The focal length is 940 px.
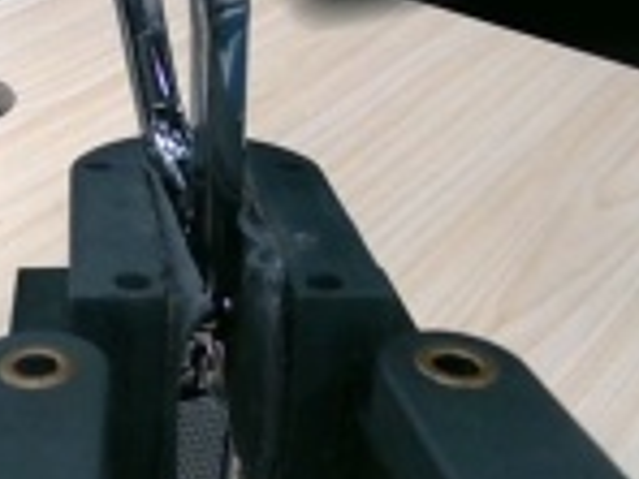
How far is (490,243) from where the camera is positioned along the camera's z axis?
0.397m

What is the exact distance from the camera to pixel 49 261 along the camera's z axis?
1.169 ft

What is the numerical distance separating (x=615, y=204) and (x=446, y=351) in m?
0.370

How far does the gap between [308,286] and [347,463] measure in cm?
1.6

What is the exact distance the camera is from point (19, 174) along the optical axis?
401 millimetres

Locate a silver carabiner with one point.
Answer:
(183, 23)

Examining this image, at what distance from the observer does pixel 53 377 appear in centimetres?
6.6

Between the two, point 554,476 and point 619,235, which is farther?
point 619,235

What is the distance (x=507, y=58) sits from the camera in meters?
0.527

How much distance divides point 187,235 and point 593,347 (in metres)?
0.291

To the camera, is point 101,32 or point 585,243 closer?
point 585,243

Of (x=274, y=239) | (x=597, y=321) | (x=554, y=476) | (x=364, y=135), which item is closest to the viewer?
(x=554, y=476)

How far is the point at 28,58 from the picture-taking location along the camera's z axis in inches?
19.09

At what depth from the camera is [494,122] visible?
47.2 cm

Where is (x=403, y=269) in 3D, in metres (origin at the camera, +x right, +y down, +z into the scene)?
(0.030, 0.011, 0.379)

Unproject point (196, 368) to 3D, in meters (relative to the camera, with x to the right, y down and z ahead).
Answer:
(-0.011, 0.012, 0.086)

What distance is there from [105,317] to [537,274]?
32.6cm

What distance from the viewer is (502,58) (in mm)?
527
